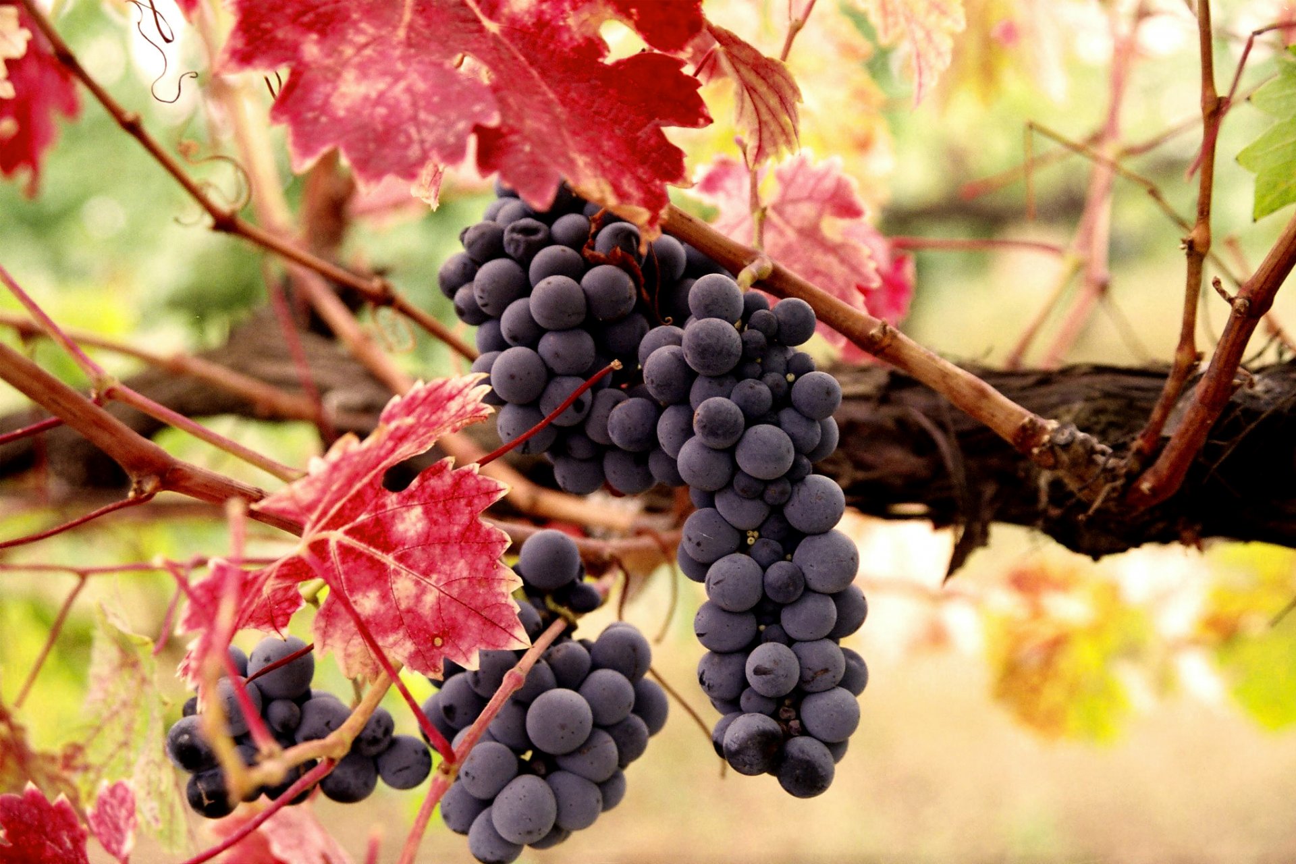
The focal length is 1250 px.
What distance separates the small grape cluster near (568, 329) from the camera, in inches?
That's 11.9 in.

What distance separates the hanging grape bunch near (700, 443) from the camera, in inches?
That's 11.2 in.

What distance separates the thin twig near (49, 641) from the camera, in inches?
That's 13.2 in.

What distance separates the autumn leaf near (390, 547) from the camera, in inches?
That's 11.5 in.

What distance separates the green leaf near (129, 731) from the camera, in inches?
That's 14.6 in.

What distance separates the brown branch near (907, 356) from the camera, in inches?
That's 12.3 in.

